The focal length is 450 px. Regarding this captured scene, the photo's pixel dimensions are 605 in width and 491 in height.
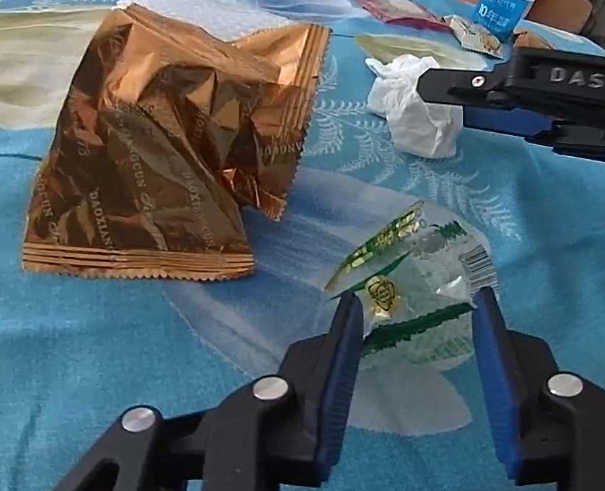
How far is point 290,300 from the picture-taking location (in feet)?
0.535

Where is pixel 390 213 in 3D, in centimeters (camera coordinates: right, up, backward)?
(4.1, 1.5, -20.7)

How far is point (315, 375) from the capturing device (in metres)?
0.088

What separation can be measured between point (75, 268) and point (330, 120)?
0.159m

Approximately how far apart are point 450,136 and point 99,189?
0.184m

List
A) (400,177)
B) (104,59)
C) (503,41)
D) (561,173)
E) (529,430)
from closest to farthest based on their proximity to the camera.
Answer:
(529,430) → (104,59) → (400,177) → (561,173) → (503,41)

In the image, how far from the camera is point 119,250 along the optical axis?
0.152 meters

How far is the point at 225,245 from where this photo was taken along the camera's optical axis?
0.543 ft

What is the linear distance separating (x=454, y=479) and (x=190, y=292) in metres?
0.107

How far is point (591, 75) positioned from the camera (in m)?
0.138

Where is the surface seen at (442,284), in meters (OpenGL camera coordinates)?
(0.041, -0.012, -0.127)

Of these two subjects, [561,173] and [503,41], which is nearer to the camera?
[561,173]

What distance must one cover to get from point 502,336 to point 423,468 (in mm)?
63

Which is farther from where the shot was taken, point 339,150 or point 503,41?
point 503,41

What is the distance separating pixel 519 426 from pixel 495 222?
6.62 inches

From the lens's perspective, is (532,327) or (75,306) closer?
(75,306)

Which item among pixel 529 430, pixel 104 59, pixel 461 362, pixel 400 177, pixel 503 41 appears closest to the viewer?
pixel 529 430

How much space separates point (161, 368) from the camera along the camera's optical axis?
135mm

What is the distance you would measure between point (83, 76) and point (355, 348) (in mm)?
120

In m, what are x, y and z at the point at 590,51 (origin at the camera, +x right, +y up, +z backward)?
(0.414, 0.284, -0.514)

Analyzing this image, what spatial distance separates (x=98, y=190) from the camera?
0.144 meters

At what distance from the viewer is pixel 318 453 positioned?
2.85 inches

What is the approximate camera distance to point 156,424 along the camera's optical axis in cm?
7.7
